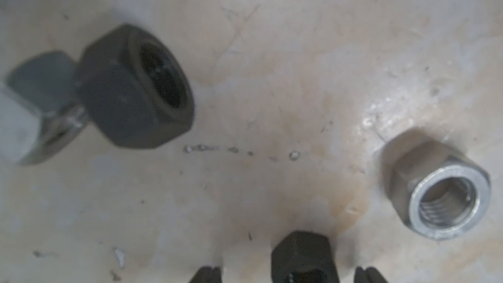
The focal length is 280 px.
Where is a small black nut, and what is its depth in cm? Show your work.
Location: (305, 269)
Opposite edges: (271, 277), (335, 263)
Apparent size = √((335 − 271)² + (277 − 263)²) = 66 px
True size ≈ 2.0 cm
Distance = focal length × true size ÷ apparent size = 280 × 2.0 ÷ 66 = 8.5 cm
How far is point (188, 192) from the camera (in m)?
0.086
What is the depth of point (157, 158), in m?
0.082
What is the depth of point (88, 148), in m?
0.081
